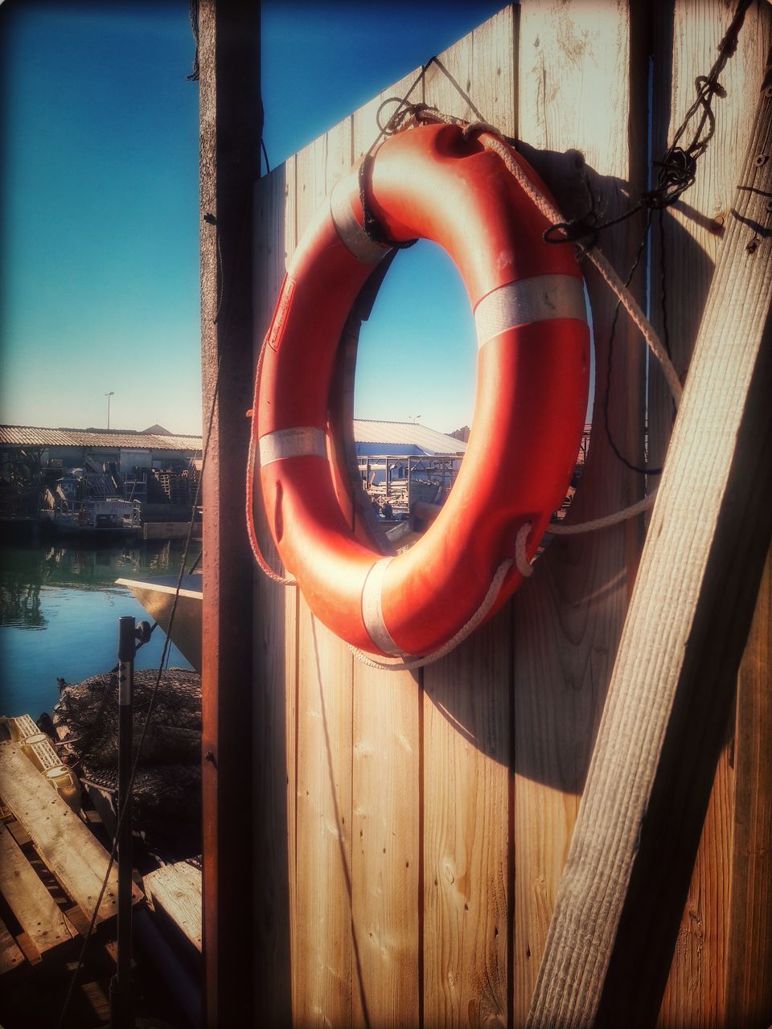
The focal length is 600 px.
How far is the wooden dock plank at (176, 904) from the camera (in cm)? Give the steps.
Edges: (194, 864), (194, 947)
Real span ~ 33.1 cm
Span in pixels = 947 - 864 = 83 px
Distance from the camera = focal length * real span / span in pixels = 600 * 33.1 / 83 = 239.3 cm
